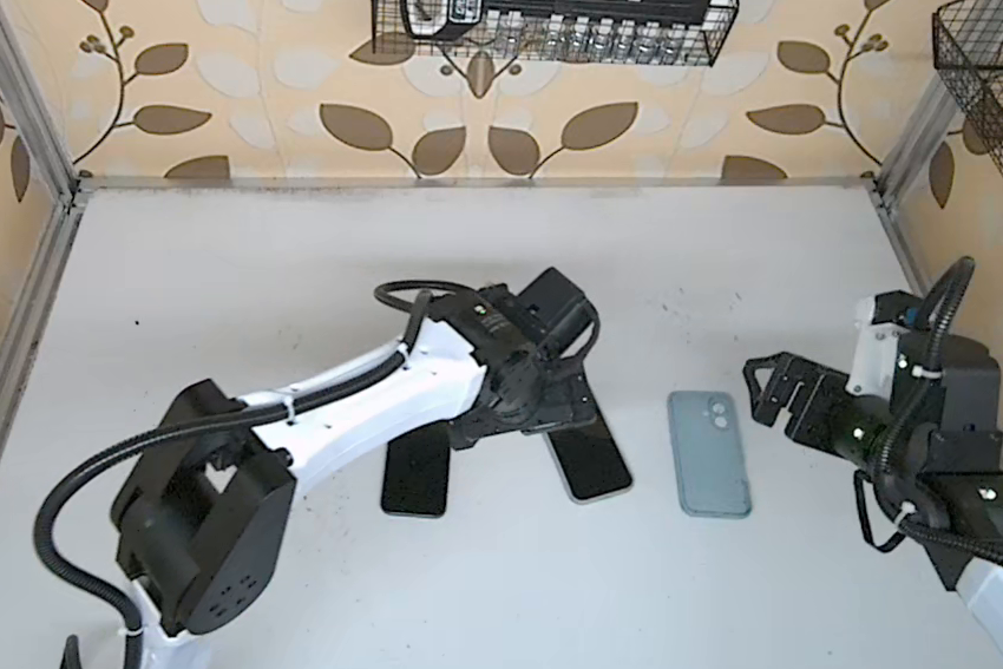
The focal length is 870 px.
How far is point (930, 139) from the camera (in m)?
1.179
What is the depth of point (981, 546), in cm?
52.9
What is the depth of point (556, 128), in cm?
119.7
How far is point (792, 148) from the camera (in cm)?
121.0
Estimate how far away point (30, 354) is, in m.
1.081
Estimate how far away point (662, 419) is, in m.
0.991
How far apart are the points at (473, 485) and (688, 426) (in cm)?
25.6
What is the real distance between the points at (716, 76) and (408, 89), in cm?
40.3
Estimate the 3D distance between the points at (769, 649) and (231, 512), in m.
0.609
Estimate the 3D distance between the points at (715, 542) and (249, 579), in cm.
58.5
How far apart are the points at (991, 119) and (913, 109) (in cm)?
35.8
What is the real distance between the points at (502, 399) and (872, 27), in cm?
75.1
